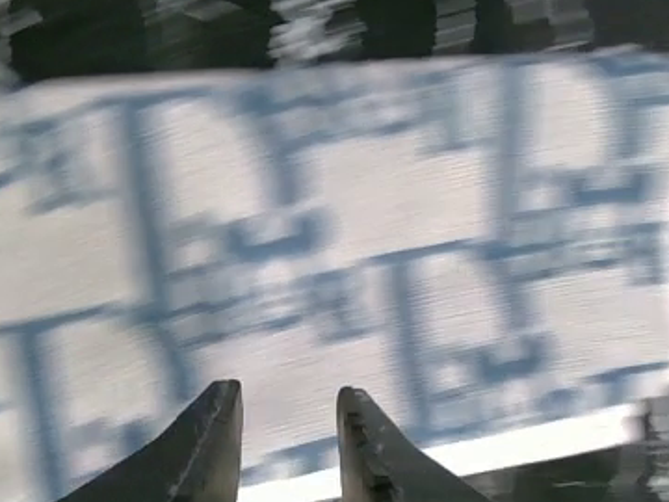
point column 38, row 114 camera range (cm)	20.8
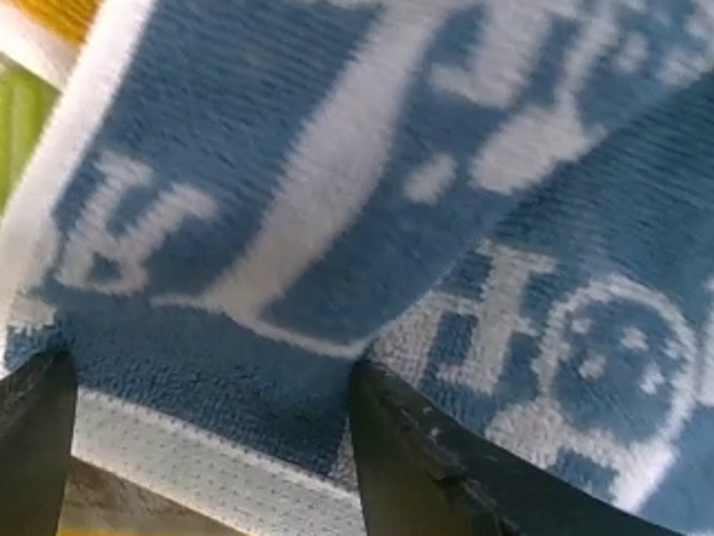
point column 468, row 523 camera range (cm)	8.5
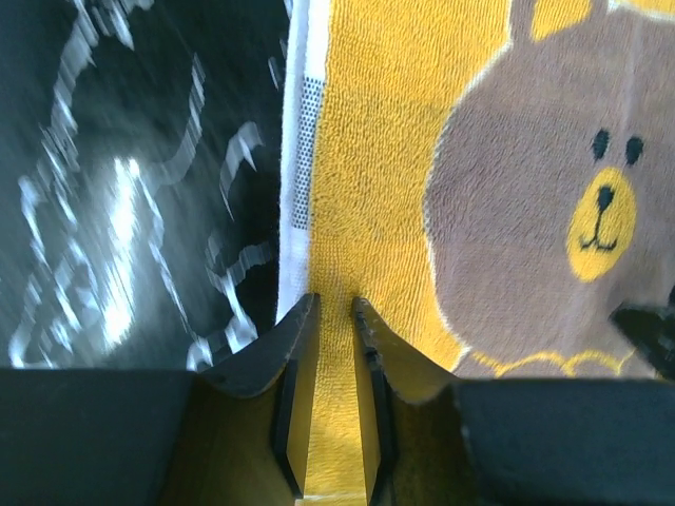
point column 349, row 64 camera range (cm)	13.3
